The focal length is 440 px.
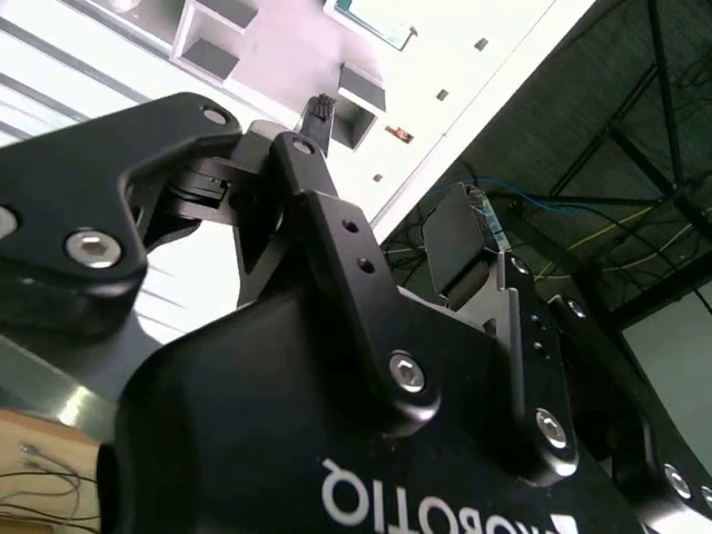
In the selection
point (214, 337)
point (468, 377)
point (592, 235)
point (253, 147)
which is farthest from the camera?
point (592, 235)

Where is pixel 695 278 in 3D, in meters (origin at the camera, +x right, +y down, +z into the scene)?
(0.853, 0.033, 1.085)

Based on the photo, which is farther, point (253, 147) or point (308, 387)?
point (253, 147)

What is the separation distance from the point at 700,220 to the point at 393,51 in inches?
33.65

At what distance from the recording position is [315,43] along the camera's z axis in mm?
288

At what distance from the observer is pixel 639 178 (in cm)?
124.7

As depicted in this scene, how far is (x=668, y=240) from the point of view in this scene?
55.61 inches

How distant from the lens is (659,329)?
3.902 ft

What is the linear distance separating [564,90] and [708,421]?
2.887 feet

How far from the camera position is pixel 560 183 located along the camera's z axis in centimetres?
126.2

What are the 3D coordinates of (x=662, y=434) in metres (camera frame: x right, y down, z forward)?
(0.070, 0.038, 0.099)

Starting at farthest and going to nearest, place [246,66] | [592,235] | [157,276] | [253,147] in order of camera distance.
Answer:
[592,235] → [157,276] → [246,66] → [253,147]

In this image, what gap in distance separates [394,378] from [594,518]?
47 millimetres

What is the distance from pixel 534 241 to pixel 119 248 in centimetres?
146.1

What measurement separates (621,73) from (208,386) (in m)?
1.30

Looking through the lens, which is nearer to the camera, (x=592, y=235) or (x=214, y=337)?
(x=214, y=337)

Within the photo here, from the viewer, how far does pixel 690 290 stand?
3.626ft

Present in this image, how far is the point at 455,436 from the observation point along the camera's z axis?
2.97 inches

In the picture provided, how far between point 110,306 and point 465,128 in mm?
306

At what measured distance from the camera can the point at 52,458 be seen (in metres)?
0.96

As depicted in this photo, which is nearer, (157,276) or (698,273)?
(157,276)

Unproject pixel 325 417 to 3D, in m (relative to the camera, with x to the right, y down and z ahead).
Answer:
(-0.004, 0.023, 0.066)

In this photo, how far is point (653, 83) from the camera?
1.07m
